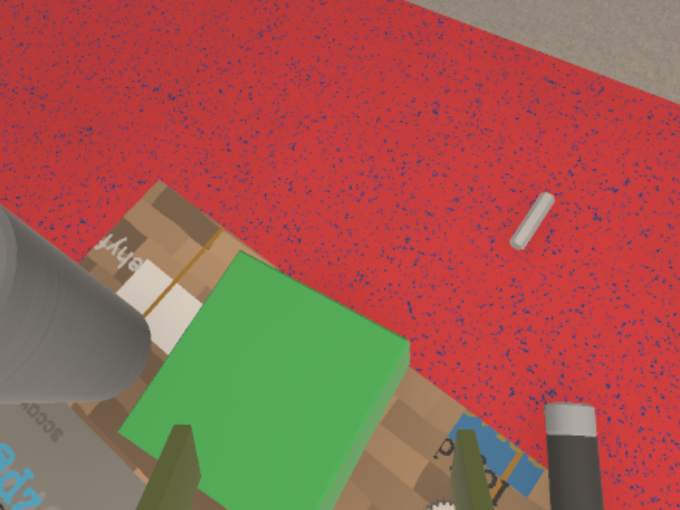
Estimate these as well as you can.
nearest to tool tip (the cup vs the surface at (316, 348)):
the surface at (316, 348)
approach-axis distance from the jaw tips to the box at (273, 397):
3.2 cm
camera-to-surface at (411, 121) distance:
26.5 cm
